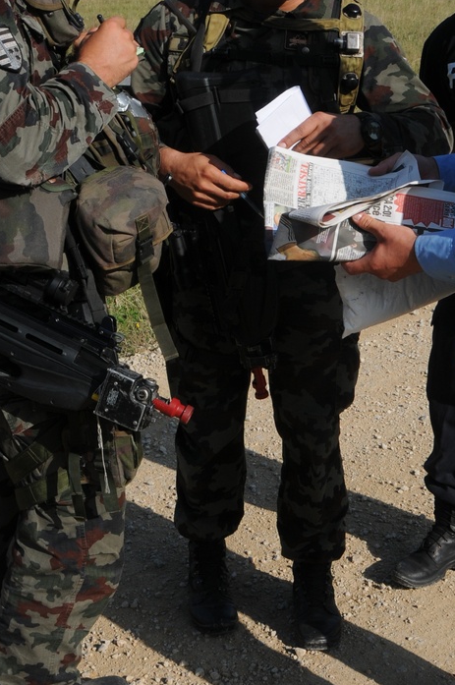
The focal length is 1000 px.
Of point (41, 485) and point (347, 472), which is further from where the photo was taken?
point (347, 472)

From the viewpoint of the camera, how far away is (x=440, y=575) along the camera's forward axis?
3611mm

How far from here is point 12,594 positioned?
2521mm

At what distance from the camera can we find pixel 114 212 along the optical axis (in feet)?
7.44

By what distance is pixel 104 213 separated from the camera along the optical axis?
7.42ft

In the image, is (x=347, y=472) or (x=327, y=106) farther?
(x=347, y=472)

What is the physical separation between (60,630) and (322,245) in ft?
3.75

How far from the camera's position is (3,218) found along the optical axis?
219 centimetres

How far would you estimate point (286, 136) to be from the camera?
2748 mm

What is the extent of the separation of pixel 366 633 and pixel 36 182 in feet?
6.58

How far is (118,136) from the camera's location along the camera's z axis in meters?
2.41

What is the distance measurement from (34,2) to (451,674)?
231cm

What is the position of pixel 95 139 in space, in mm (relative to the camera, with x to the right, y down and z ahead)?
(-314, -487, 2388)

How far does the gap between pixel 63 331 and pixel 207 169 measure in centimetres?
79

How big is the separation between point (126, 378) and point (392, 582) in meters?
1.67

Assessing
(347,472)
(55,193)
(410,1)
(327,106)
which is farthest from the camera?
(410,1)

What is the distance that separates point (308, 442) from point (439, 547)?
0.76 metres

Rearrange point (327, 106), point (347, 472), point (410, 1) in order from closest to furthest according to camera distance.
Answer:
point (327, 106) → point (347, 472) → point (410, 1)

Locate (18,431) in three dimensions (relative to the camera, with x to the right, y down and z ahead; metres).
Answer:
(-0.49, 0.20, 2.42)

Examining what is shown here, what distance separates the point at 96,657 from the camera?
3.28 meters

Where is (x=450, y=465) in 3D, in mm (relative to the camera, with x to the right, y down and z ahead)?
(788, 430, 3550)

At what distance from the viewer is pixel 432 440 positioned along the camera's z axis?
441cm
